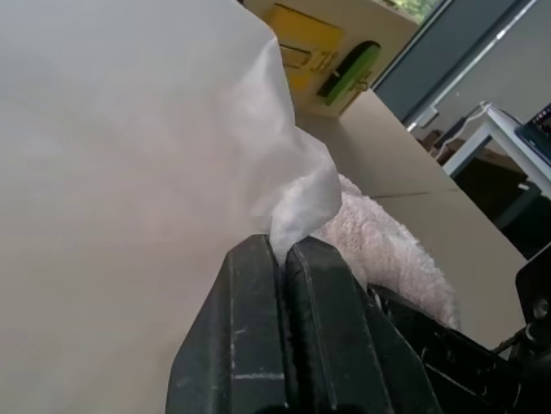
Prompt: Depth to the point at 357,3, please.
Response: 17.7 in

Prompt: Which one's further back, the point at 304,149 or the point at 269,375?
Response: the point at 304,149

Prompt: If you measured straight from the point at 357,3 to the point at 391,36 with a ruler, what would you get?
Response: 3.5 in

Prompt: From where the camera stands, is the point at 269,54 or the point at 391,36 closer?
Response: the point at 269,54

